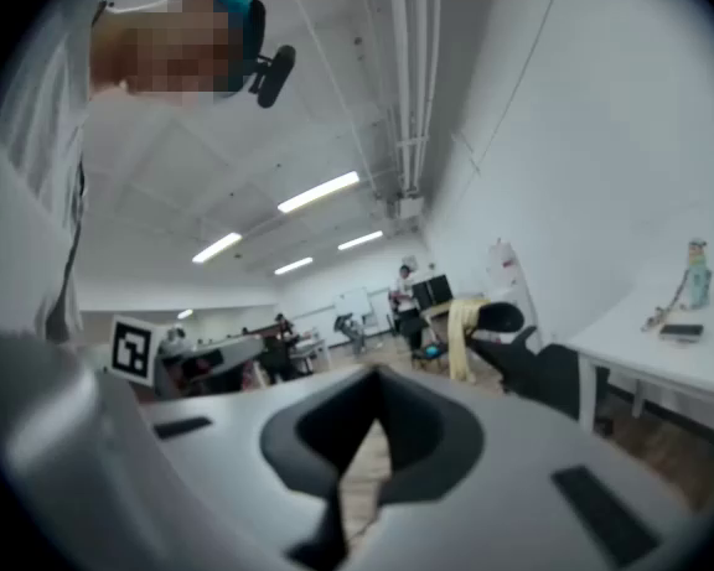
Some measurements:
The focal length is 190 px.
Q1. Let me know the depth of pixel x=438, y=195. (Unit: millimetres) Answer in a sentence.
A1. From the viewpoint of this photo, pixel x=438, y=195 is 2944 millimetres away.

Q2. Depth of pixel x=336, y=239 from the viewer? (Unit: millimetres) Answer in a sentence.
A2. In this image, the depth of pixel x=336, y=239 is roughly 5133 millimetres.

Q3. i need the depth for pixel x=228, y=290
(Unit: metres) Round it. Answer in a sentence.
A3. Along the camera's viewing axis, pixel x=228, y=290 is 4.92 metres out.

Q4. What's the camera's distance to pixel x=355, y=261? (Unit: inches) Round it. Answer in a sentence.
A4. The distance between the lens and pixel x=355, y=261 is 232 inches.

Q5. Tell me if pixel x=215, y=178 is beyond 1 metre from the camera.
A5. Yep.

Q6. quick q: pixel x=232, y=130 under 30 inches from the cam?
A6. Nope.

